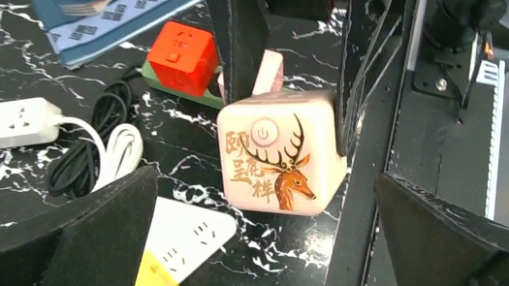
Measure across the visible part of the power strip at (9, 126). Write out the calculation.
Real size ≈ 5.6 cm
Edge pixels: (6, 102), (12, 146)
Apparent size = √((12 - 6)² + (146 - 102)²) = 44 px
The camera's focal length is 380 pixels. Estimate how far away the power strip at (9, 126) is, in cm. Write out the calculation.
Distance = focal length · real size / apparent size = 380 · 5.6 / 44 = 48.4 cm
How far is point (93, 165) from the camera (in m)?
0.448
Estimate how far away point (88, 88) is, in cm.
52.4
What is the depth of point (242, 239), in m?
0.440
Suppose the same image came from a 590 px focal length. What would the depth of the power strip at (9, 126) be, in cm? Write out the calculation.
Distance = focal length · real size / apparent size = 590 · 5.6 / 44 = 75.1 cm
